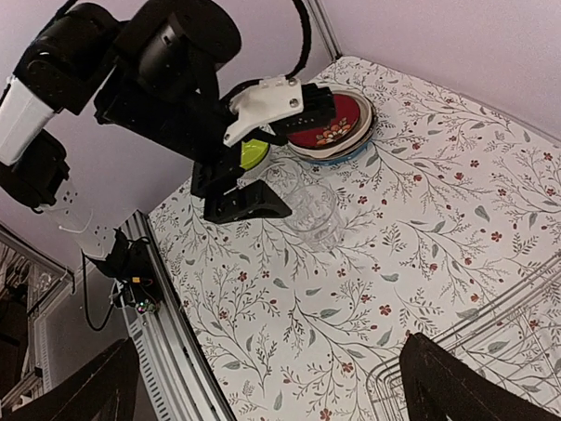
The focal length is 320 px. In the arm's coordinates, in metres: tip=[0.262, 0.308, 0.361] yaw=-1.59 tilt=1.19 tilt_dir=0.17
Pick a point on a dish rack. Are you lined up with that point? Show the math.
Dish rack: pixel (508, 341)
Spot straight below the gripper: (386, 394)
Gap right in the picture ≈ 0.174 m
Gap up in the picture ≈ 0.023 m
Picture right, in the arm's axes = (cos(yaw), sin(yaw)) = (cos(-1.59), sin(-1.59)) = (-0.019, -1.000)
Picture up, in the arm's axes = (-sin(yaw), cos(yaw)) = (1.000, -0.019)
Move = gap right × picture right + gap up × picture up = 0.174 × (-0.019, -1.000) + 0.023 × (1.000, -0.019) = (0.020, -0.174) m
New position = tip + move = (0.262, 0.308) + (0.020, -0.174) = (0.282, 0.134) m
Distance to move = √(0.020² + (-0.174)²) = 0.175 m
Lined up (within 0.02 m)? 0.175 ≥ 0.02, so no
